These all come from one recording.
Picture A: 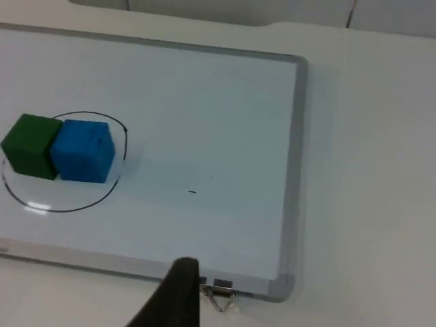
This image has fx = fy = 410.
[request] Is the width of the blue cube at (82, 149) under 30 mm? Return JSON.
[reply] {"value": false}
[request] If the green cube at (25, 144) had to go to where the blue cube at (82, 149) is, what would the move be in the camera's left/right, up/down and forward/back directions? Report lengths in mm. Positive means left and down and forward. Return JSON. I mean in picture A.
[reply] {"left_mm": -61, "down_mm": 6, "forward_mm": -5}
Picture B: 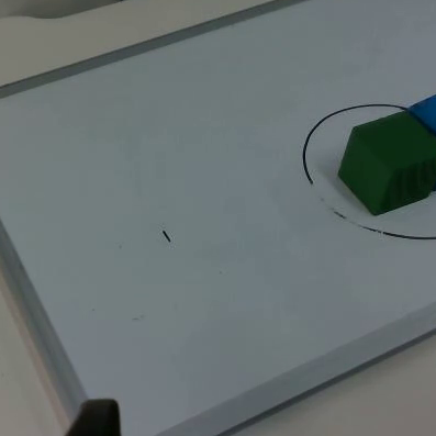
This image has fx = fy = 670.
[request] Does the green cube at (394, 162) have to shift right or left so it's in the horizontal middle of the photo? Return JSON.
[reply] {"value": "left"}
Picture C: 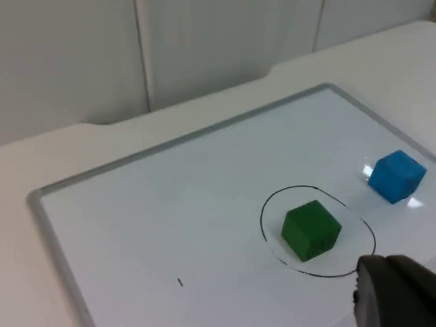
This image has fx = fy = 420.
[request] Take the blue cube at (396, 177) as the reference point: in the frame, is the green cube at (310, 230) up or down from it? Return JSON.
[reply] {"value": "down"}
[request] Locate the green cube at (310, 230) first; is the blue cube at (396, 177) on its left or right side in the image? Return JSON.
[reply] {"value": "right"}
